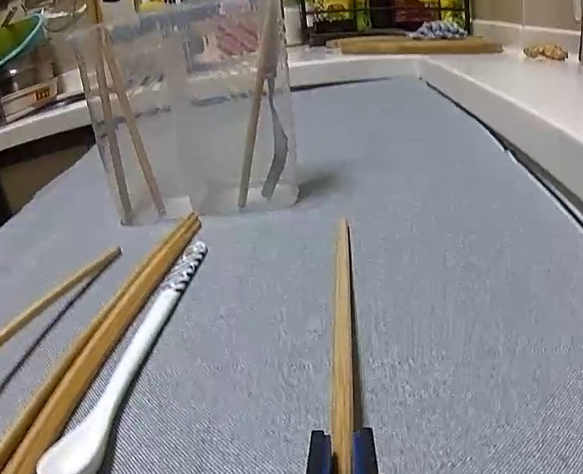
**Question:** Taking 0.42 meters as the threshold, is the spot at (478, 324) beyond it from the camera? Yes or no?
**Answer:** no

